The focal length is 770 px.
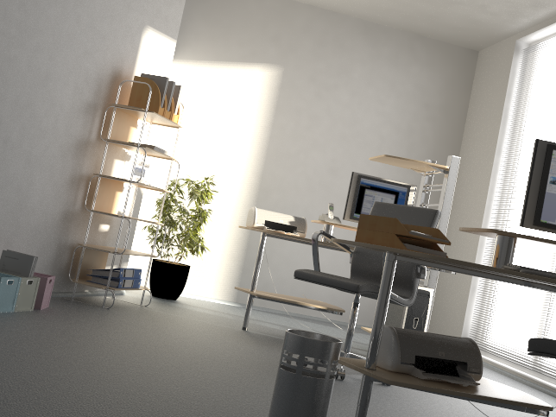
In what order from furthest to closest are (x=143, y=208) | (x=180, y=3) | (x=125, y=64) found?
(x=143, y=208), (x=180, y=3), (x=125, y=64)

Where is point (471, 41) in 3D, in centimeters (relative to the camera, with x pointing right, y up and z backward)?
(192, 166, -746)

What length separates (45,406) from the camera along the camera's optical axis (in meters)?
2.54

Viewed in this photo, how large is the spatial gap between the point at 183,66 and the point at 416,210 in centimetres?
337

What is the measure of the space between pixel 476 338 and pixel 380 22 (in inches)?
125

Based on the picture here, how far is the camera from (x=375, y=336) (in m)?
2.81

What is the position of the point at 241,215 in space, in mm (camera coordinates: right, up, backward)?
(-345, -64, -7285)

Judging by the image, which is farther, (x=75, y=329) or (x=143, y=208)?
(x=143, y=208)

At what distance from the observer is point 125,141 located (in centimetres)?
574

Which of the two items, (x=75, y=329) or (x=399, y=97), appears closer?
(x=75, y=329)

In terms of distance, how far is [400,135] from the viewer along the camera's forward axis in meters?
7.59

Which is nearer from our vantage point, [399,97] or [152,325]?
[152,325]

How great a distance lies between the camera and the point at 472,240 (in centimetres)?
701

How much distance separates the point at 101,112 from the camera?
547 cm

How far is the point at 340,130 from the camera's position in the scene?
24.5ft

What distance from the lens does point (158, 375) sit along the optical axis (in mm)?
3380

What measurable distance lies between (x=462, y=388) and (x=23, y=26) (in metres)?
3.23

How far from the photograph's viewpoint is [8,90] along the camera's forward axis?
4.46 meters

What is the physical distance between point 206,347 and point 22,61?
198cm

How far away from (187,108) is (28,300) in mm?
3167

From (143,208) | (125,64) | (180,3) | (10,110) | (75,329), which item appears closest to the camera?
(75,329)

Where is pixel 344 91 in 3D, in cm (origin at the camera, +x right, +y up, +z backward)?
(65, 115, -748)

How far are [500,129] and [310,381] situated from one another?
488cm
